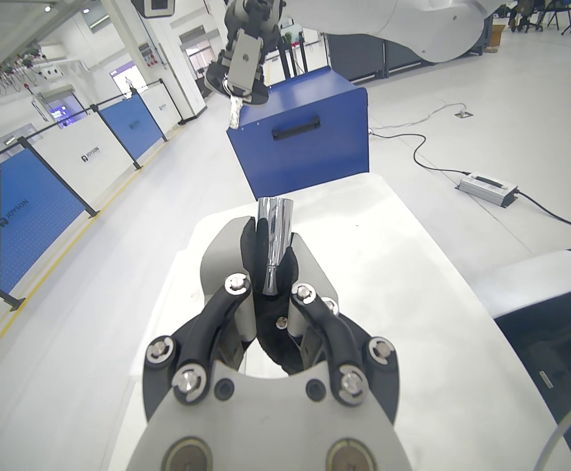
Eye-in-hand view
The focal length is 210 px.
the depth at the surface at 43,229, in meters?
2.295
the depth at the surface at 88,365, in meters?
1.176
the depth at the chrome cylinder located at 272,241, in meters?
0.106
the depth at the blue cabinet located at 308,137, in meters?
0.639
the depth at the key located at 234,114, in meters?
0.181
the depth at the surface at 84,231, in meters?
2.641
